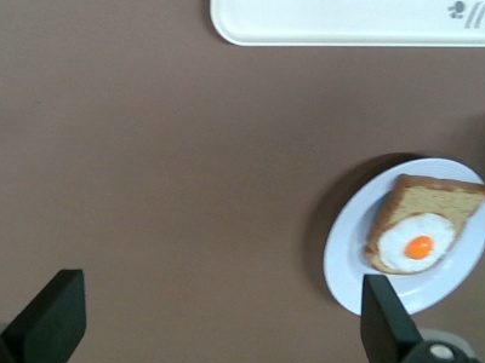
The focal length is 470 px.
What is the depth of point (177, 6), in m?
0.427
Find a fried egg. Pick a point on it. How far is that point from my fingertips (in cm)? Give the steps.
Where the fingertips would meet: pixel (224, 298), depth ≈ 16.4 cm
Fried egg: pixel (417, 240), depth ≈ 53.7 cm
Ahead = object depth - fingertip depth = 53.7 - 16.4 = 37.3 cm
Right of the fingertips ≈ 19.8 cm
Down from the fingertips ≈ 7.4 cm
Total distance = sqrt(ahead^2 + right^2 + down^2) = sqrt(37.3^2 + 19.8^2 + 7.4^2) = 42.9 cm
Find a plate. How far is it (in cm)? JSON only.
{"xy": [421, 291], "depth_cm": 59.8}
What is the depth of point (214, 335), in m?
0.565
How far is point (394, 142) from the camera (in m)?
0.539
